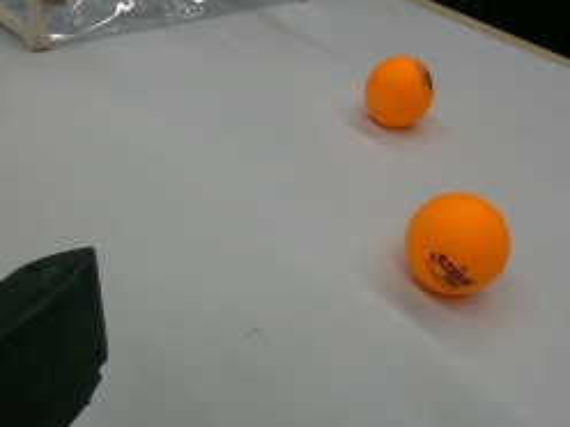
Q1. How wide do my fingers need to spread to hold the orange ball located at 456,235, in metres? Round it.
A1. 0.04 metres.

